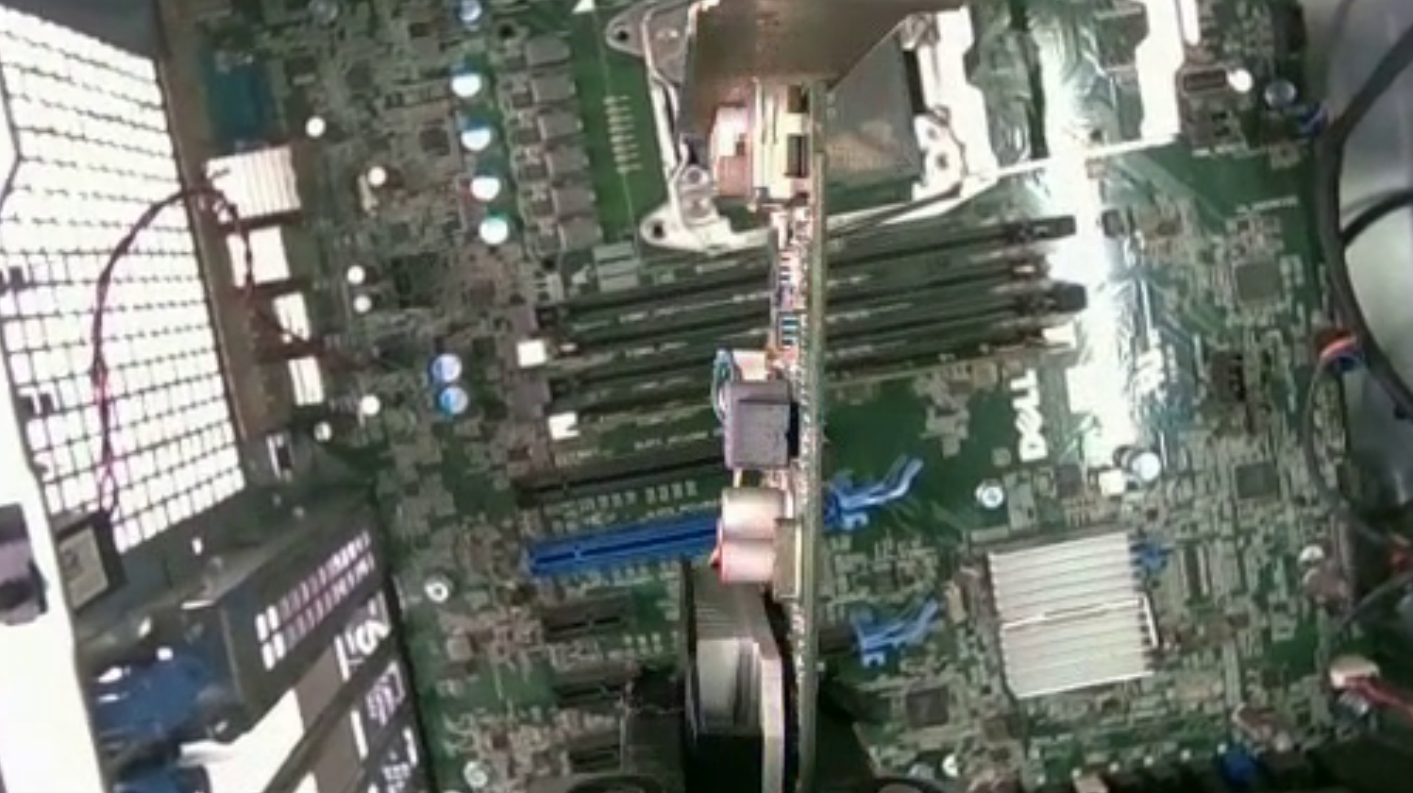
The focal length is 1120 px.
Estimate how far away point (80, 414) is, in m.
0.206
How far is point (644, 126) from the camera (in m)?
0.317
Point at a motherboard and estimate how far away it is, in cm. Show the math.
Location: (1080, 536)
Edges: (246, 344), (1307, 227)
Size in the image = √((1307 − 246)² + (344 − 227)²) = 1067 px
Actual size ≈ 30.3 cm
Depth = focal length × actual size / size in the image = 1120 × 30.3 / 1067 = 31.8 cm
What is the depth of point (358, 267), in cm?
32.0
